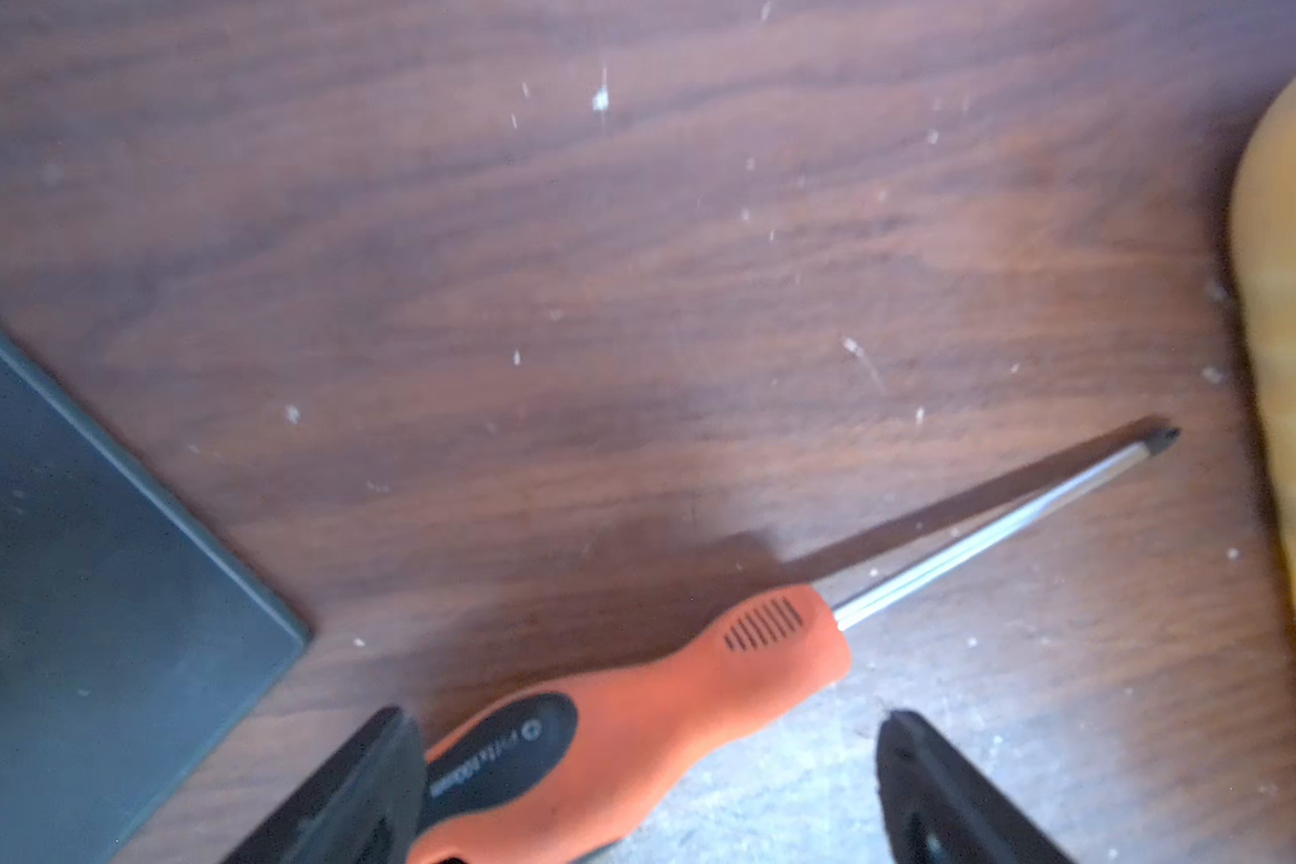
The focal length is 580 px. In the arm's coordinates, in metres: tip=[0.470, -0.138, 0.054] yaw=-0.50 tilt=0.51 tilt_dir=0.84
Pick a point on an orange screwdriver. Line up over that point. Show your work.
Orange screwdriver: pixel (707, 663)
Spot straight below the gripper: (629, 664)
Offset right in the picture ≈ 0.015 m
Offset up in the picture ≈ 0.000 m
Picture right, in the arm's axes = (cos(yaw), sin(yaw)) = (cos(-0.50), sin(-0.50)) = (0.878, -0.479)
Picture up, in the arm's axes = (-sin(yaw), cos(yaw)) = (0.479, 0.878)
Move = offset right × picture right + offset up × picture up = 0.015 × (0.878, -0.479) + 0.000 × (0.479, 0.878) = (0.013, -0.007) m
Target = tip + move = (0.470, -0.138) + (0.013, -0.007) = (0.483, -0.145) m
Distance to move = √(0.013² + (-0.007)²) = 0.015 m
Lined up to begin with (within 0.02 m)? 0.015 < 0.02, so yes
